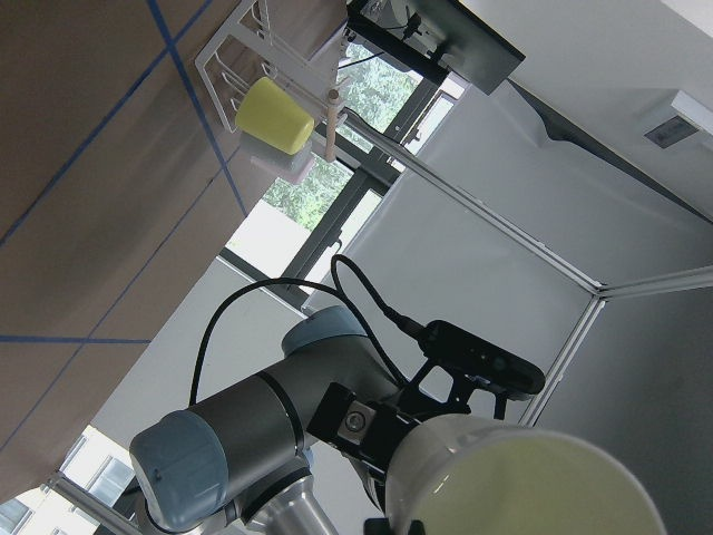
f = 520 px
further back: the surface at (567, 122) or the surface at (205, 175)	surface at (567, 122)
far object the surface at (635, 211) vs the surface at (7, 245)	surface at (635, 211)
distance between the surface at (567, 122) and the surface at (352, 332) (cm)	283.7
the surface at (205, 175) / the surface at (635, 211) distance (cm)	272.1
